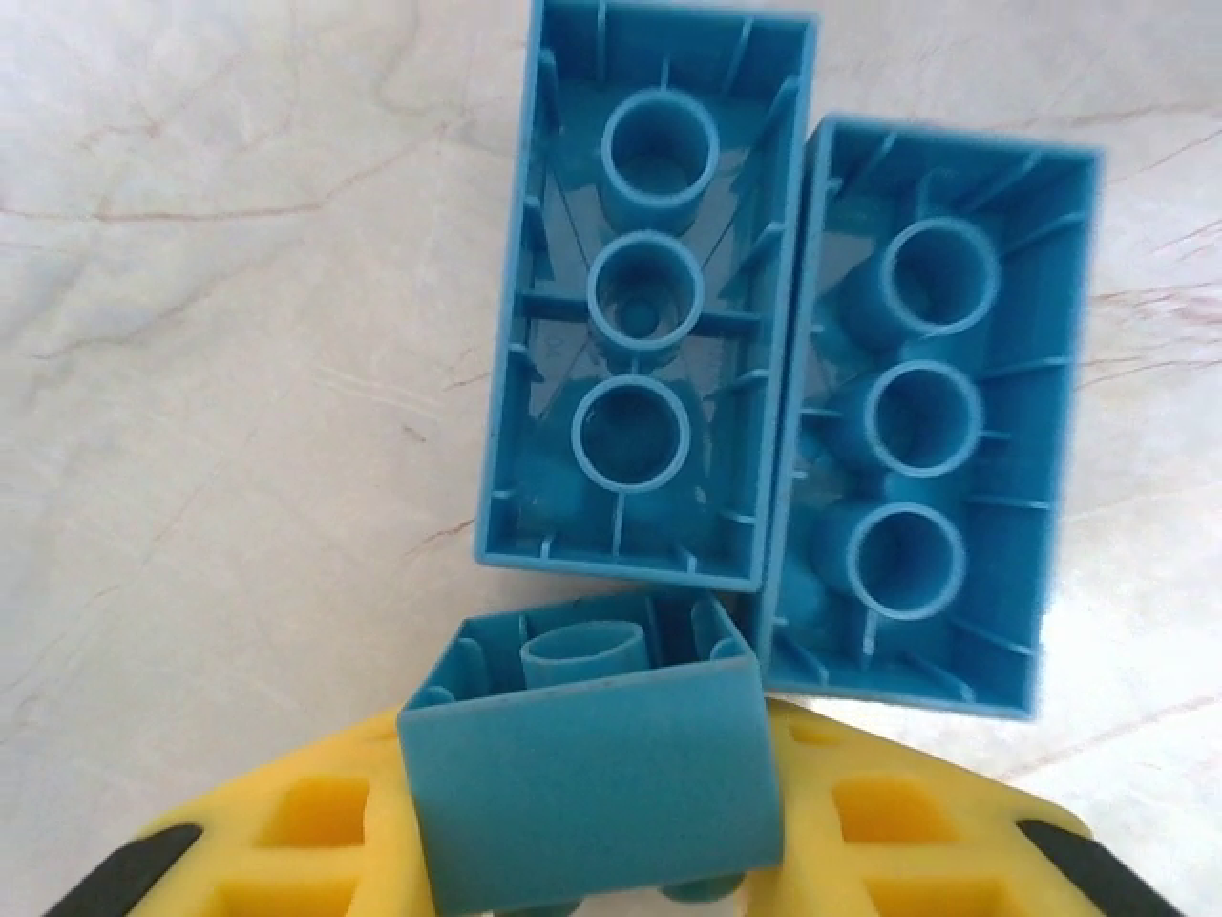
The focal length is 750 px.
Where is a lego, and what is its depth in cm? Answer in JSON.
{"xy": [944, 237], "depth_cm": 8.4}
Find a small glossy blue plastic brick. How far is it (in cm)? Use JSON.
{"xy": [631, 459], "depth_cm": 9.2}
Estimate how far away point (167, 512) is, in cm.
10.4
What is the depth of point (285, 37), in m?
0.104
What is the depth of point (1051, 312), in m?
0.084
